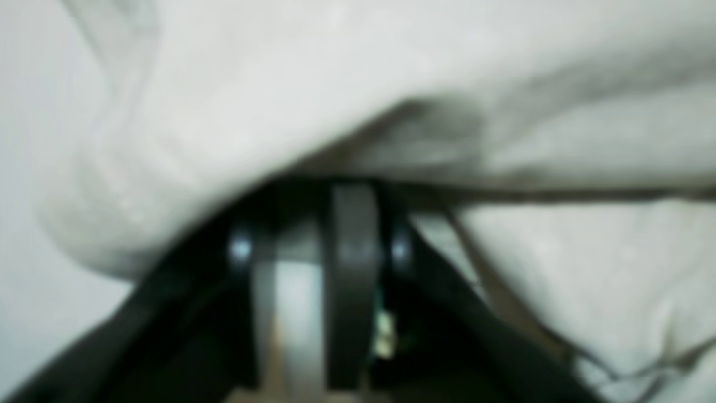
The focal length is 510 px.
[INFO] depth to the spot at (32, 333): 11.5 centimeters
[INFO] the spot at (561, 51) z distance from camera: 10.6 centimeters
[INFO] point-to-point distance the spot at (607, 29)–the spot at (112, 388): 10.7 centimeters
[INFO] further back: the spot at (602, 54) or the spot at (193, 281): the spot at (602, 54)
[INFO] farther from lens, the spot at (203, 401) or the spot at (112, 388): the spot at (203, 401)
